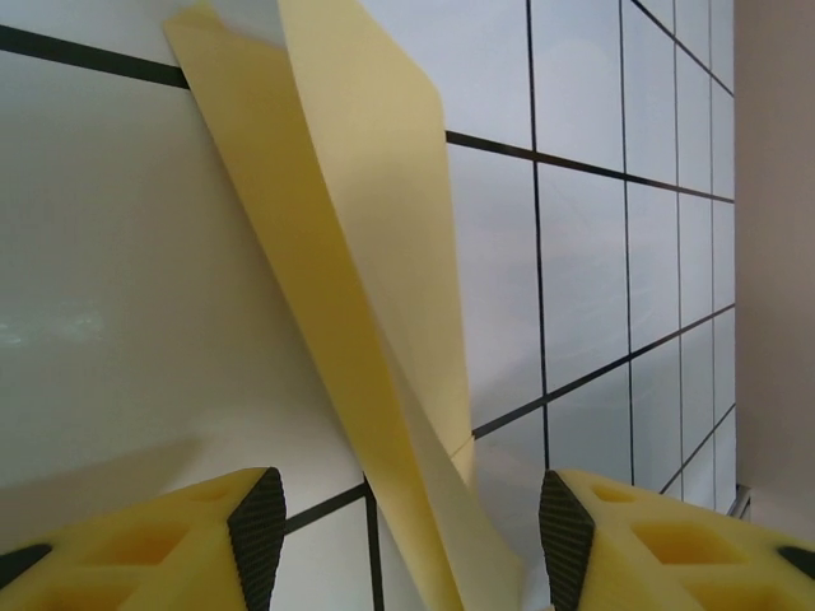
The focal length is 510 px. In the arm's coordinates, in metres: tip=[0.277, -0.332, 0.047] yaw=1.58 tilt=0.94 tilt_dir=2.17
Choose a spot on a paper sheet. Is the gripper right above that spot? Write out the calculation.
Paper sheet: at (242, 79)
Going straight down, the gripper lands at: (289, 453)
Offset right in the image: about -0.015 m
Offset up in the image: about 0.083 m
Image right, in the arm's axes = (cos(yaw), sin(yaw)) = (cos(1.58), sin(1.58)) = (-0.009, 1.000)
Image up, in the arm's axes = (-sin(yaw), cos(yaw)) = (-1.000, -0.009)
Move = offset right * image right + offset up * image up = -0.015 * (-0.009, 1.000) + 0.083 * (-1.000, -0.009) = (-0.083, -0.016) m
Goal = tip + move = (0.277, -0.332) + (-0.083, -0.016) = (0.194, -0.348) m
Distance to move = sqrt((-0.083)^2 + (-0.016)^2) = 0.085 m
Lined up (within 0.02 m)? 0.085 >= 0.02, so no
